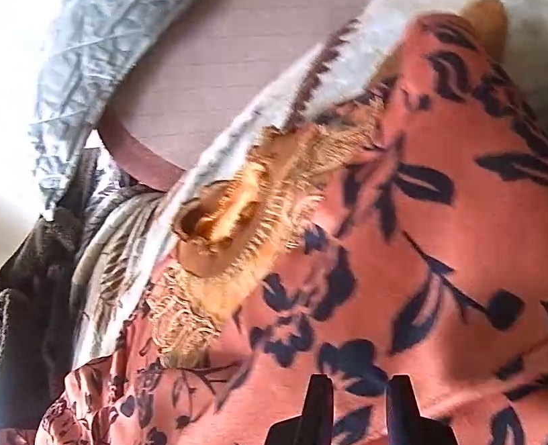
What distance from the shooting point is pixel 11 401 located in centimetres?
57.6

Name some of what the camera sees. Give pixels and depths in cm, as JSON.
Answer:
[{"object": "collar", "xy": [225, 221], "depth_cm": 33.6}, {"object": "garment", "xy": [480, 274], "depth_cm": 11.8}]

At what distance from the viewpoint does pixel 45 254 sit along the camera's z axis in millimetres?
695

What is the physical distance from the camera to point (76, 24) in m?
0.419

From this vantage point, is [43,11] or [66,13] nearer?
[66,13]

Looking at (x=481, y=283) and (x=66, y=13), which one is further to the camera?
(x=66, y=13)

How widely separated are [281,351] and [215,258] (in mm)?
178

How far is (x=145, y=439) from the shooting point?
262mm

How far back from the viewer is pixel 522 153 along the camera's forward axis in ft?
0.400

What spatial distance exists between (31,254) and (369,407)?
2.460ft

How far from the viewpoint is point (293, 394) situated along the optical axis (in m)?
0.153

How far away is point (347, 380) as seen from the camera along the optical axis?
0.468ft

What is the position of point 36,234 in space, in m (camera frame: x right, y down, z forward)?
(-0.457, 0.007, 0.700)

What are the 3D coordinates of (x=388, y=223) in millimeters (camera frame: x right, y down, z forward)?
(41, 0, 145)

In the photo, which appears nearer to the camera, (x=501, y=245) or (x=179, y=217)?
(x=501, y=245)

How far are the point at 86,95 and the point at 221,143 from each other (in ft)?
0.631

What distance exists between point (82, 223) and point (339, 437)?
0.688 meters

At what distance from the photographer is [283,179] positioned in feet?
0.919
